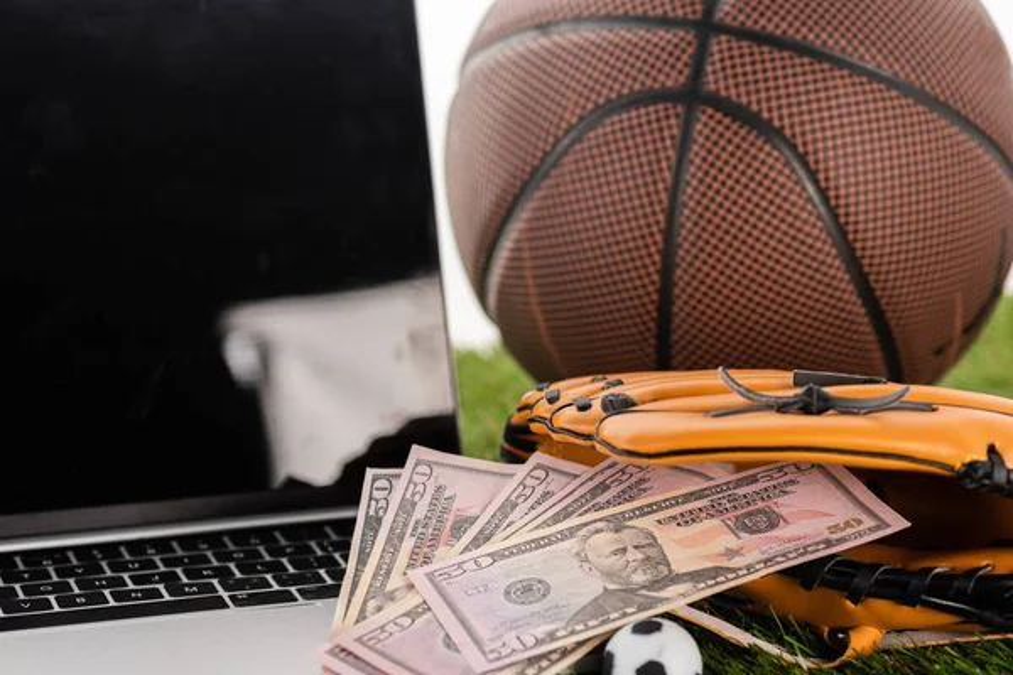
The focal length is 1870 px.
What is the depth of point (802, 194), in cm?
55.4
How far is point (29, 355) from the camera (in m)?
0.536
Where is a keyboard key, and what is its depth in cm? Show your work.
Pixel: (260, 598)
Edges: (230, 599), (296, 598)
Apparent size = sqrt((296 - 230)**2 + (599 - 598)**2) = 66 px
Real size ~ 1.7 cm
Depth = focal length * real size / apparent size = 1870 * 1.7 / 66 = 48.2 cm
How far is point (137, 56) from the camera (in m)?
0.548
